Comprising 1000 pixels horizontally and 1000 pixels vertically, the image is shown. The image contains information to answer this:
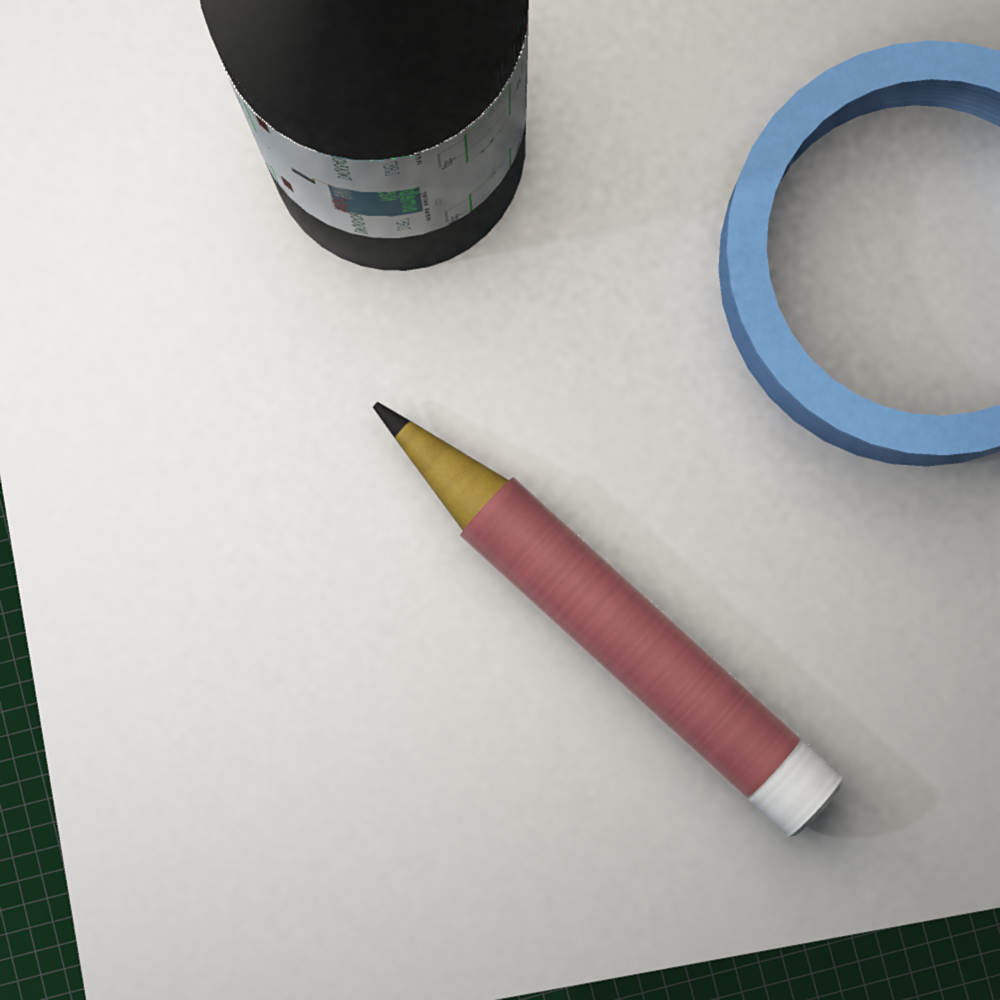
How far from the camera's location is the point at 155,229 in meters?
0.597

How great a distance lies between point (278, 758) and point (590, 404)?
0.356ft

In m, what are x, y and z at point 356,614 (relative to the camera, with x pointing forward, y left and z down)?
(0.589, 0.033, 0.026)

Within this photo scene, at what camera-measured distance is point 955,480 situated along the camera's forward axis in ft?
1.938

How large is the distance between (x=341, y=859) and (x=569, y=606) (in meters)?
0.079

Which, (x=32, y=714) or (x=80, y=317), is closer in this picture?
(x=80, y=317)

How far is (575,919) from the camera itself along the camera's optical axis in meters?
0.582

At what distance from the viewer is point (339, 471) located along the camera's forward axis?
0.592m

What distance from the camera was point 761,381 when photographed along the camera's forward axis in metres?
0.588

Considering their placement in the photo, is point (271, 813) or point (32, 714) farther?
point (32, 714)

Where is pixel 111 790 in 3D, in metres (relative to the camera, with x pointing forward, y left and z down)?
(0.585, 0.089, 0.066)

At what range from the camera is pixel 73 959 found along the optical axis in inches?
72.18

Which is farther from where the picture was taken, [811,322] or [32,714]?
[32,714]

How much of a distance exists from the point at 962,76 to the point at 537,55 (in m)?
0.099

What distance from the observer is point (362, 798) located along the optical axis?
58.5 cm

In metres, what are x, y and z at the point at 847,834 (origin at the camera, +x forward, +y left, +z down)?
(0.583, -0.079, 0.076)

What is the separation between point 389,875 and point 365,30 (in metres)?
0.224

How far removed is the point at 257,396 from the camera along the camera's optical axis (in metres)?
0.593

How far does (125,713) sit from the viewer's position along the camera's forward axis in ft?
1.925

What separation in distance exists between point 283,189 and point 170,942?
17.2 centimetres

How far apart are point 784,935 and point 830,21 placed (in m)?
0.212
